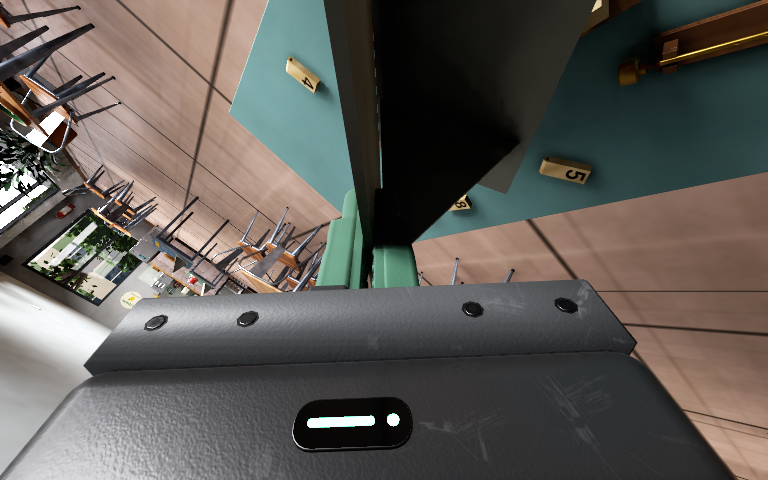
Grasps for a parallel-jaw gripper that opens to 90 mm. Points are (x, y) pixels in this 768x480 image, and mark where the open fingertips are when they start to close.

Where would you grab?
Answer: [[554, 180], [576, 153]]

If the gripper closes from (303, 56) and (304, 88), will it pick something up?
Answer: Yes

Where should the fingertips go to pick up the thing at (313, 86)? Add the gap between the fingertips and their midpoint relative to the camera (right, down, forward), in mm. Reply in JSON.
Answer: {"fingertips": [[285, 63], [322, 90]], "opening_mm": 89, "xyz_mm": [-161, -330, 648]}

